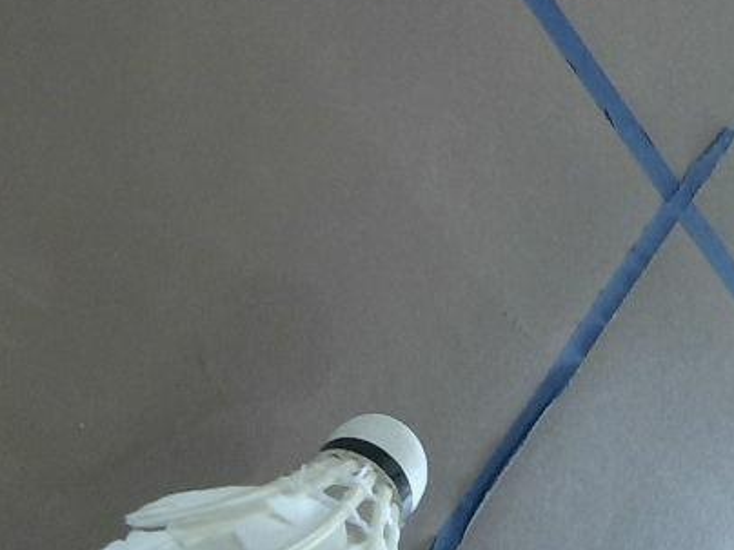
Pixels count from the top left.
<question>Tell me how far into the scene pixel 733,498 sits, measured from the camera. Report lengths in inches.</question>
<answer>13.6</answer>
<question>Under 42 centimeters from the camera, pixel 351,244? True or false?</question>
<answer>true</answer>
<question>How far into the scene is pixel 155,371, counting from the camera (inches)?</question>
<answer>8.8</answer>
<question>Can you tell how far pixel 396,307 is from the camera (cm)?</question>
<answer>26.0</answer>
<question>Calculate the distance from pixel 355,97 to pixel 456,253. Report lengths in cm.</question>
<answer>5.9</answer>
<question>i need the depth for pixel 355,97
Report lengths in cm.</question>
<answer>24.7</answer>
